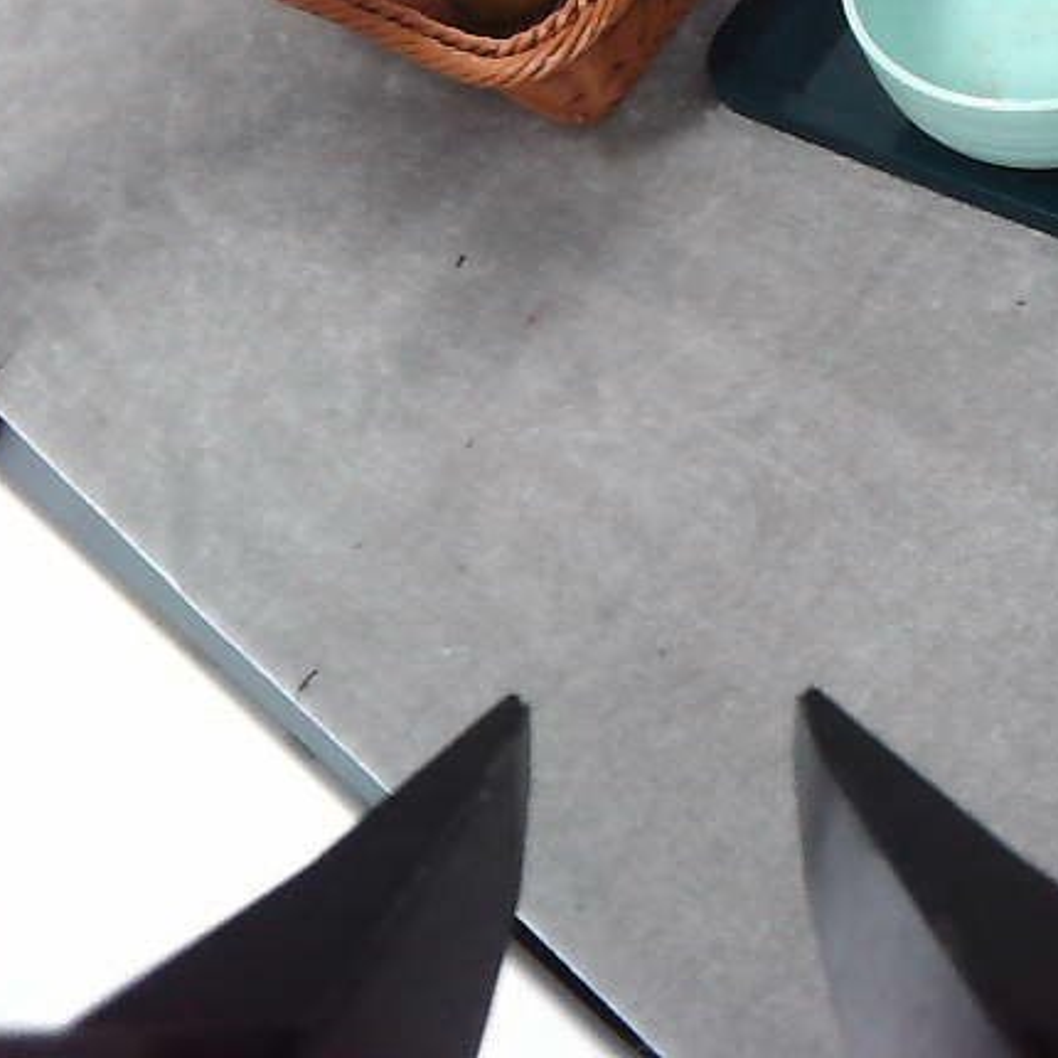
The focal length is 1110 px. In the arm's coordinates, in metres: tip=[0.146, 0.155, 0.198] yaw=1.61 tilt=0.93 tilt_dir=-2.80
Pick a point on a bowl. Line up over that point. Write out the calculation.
Bowl: at (1044, 23)
Going straight down, the gripper lands at: (921, 919)
Offset right in the picture ≈ 0.070 m
Offset up in the picture ≈ 0.266 m
Picture right, in the arm's axes = (cos(yaw), sin(yaw)) = (cos(1.61), sin(1.61)) = (-0.039, 0.999)
Picture up, in the arm's axes = (-sin(yaw), cos(yaw)) = (-0.999, -0.039)
Move = offset right × picture right + offset up × picture up = 0.070 × (-0.039, 0.999) + 0.266 × (-0.999, -0.039) = (-0.268, 0.060) m
New position = tip + move = (0.146, 0.155) + (-0.268, 0.060) = (-0.122, 0.215) m
Distance to move = √((-0.268)² + 0.060²) = 0.275 m
Lined up before moving (within 0.02 m)? 0.275 ≥ 0.02, so no
